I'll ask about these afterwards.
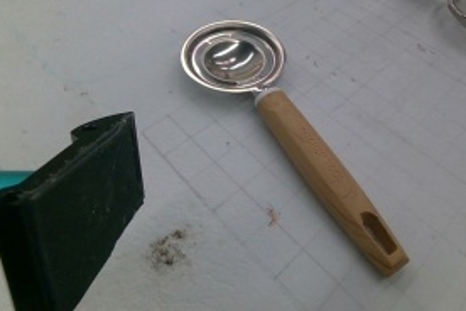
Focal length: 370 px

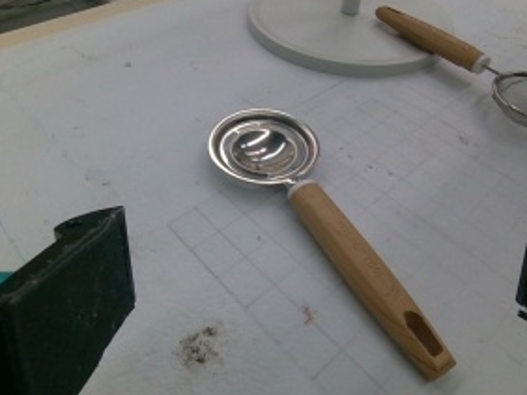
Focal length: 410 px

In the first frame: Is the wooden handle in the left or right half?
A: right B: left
A
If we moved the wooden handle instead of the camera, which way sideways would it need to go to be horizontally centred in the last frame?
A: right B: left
B
